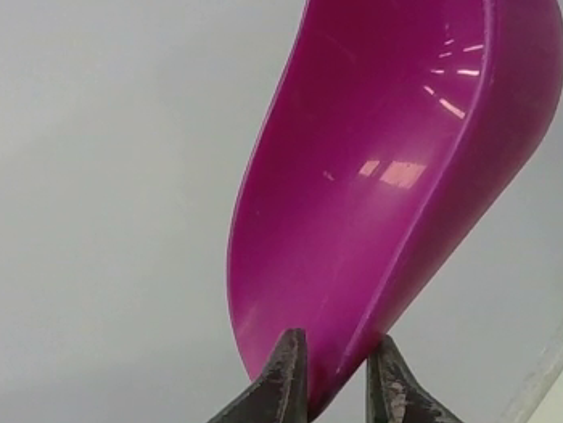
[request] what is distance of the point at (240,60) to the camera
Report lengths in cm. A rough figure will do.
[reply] Looks like 55 cm.
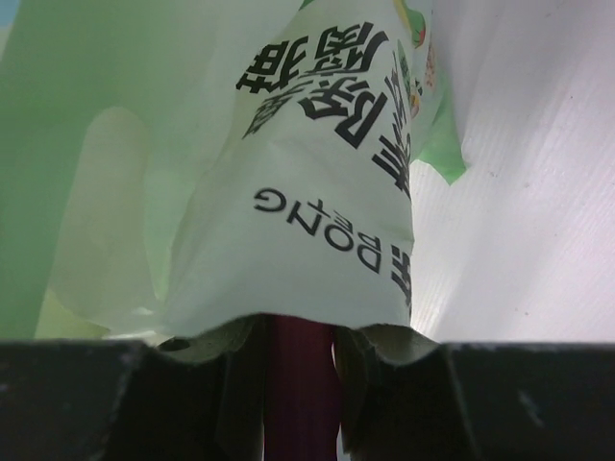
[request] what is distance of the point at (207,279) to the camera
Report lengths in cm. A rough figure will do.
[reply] Looks like 10 cm.
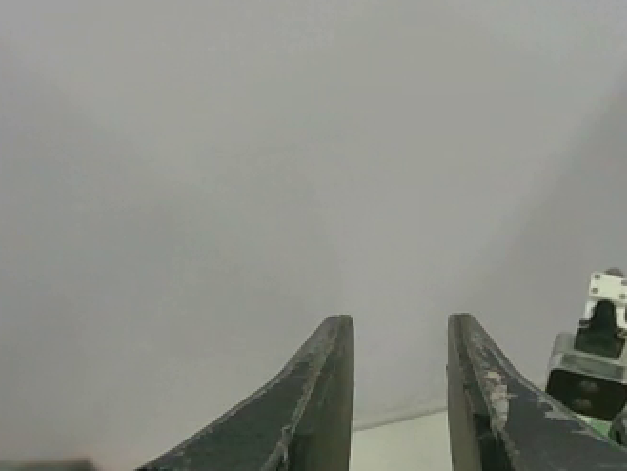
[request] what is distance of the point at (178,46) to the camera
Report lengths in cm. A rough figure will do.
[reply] Looks like 59 cm.
